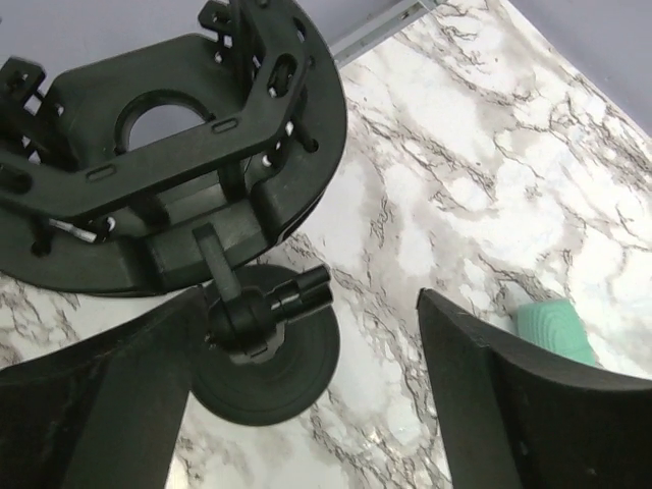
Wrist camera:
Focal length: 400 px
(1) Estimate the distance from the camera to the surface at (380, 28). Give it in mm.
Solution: 376mm.
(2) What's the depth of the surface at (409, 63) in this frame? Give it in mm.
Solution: 361mm.
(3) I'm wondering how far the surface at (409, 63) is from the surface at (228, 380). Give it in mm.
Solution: 307mm.
